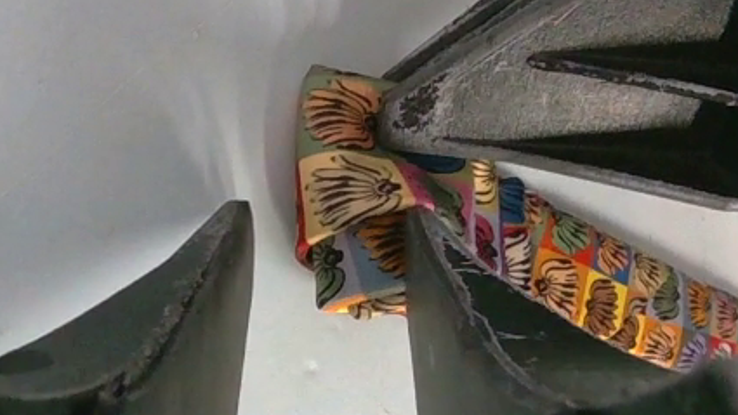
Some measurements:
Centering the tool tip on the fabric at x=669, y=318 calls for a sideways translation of 0.114 m to the right.
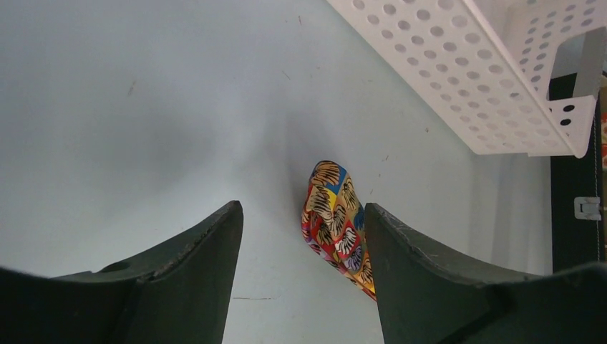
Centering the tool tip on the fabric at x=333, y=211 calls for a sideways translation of 0.017 m to the right.
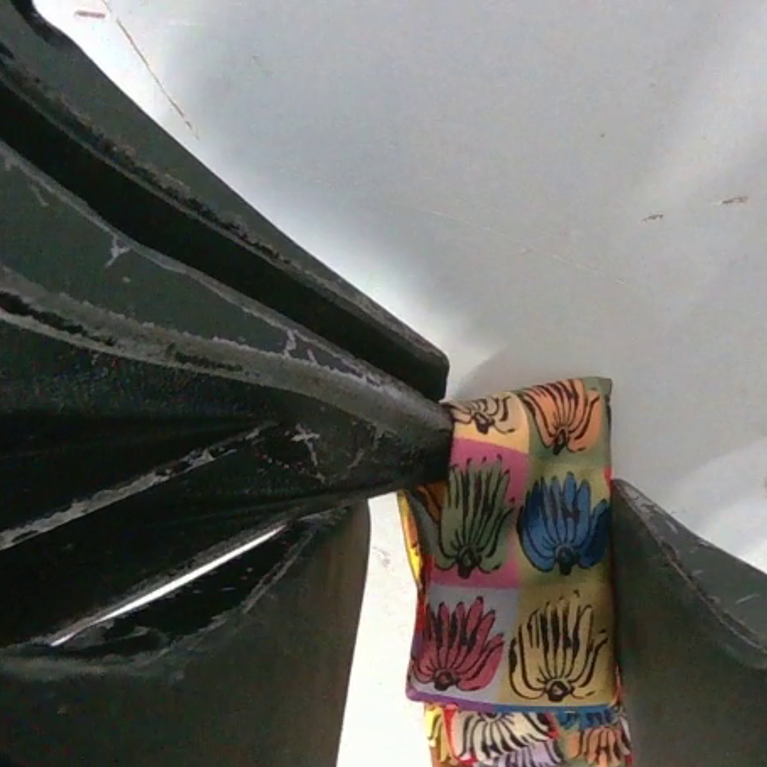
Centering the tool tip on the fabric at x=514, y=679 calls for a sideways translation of 0.006 m to the right.
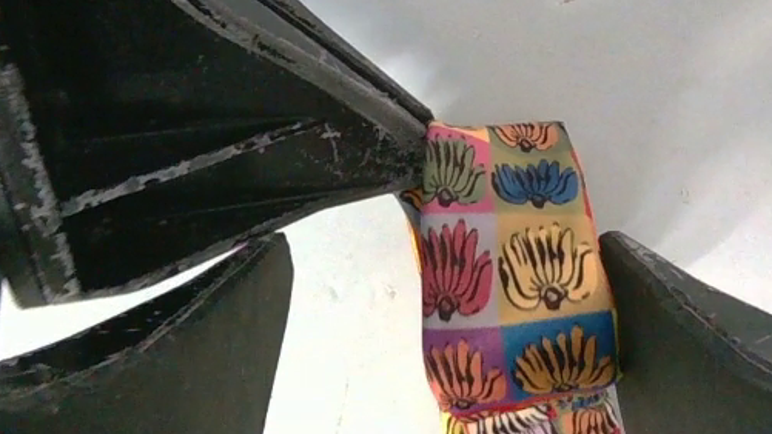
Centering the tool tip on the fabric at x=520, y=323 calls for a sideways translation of 0.016 m to the right.
